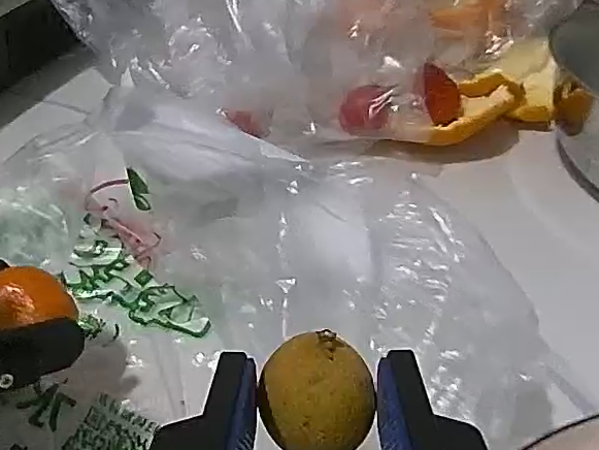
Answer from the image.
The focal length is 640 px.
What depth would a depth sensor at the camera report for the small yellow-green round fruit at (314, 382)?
4.5 inches
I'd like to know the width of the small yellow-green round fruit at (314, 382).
0.9 inches
